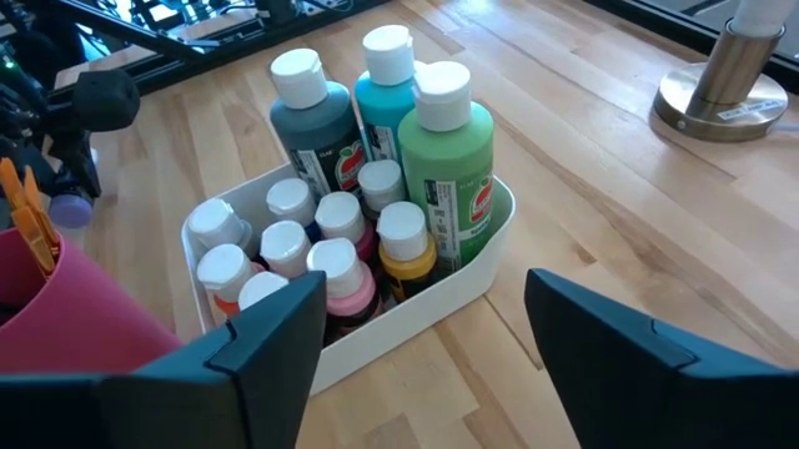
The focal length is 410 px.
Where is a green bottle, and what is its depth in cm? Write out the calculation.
Position in the image: (445, 132)
Edges: (405, 166), (491, 168)
Size in the image = √((491 - 405)² + (168 - 166)²) = 86 px
Real size ≈ 4.5 cm
Distance = focal length × real size / size in the image = 410 × 4.5 / 86 = 21.5 cm
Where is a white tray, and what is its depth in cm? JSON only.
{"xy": [417, 313], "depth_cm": 26.0}
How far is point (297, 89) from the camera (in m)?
0.222
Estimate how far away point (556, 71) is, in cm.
45.6
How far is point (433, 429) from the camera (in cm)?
24.8
